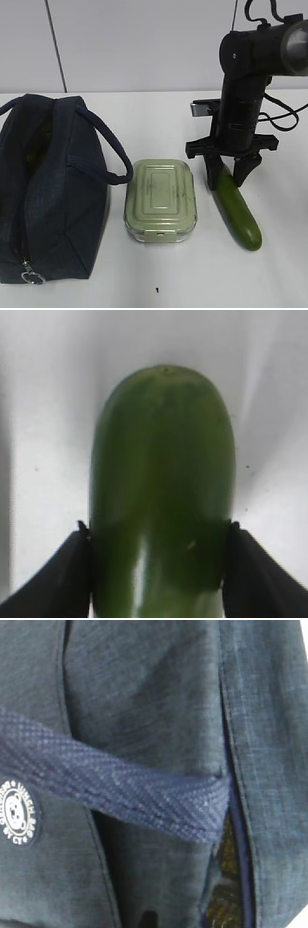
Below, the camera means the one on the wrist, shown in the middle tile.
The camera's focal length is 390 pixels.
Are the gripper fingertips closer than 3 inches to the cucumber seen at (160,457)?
yep
